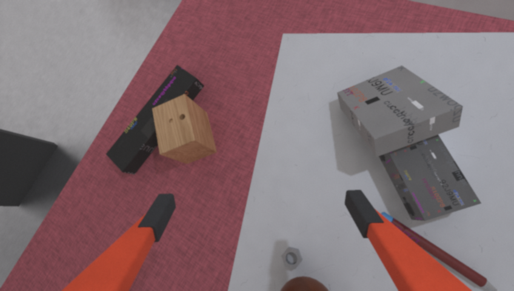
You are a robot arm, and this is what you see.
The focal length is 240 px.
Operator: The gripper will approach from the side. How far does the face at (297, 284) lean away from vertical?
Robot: 26°
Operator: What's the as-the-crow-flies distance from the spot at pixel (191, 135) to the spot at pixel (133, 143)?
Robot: 5 inches
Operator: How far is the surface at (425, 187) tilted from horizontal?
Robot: 0°
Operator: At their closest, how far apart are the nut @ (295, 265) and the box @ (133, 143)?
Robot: 9 inches
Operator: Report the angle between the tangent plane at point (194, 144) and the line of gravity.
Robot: 0°
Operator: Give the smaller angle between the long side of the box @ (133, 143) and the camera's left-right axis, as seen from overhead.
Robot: 51°
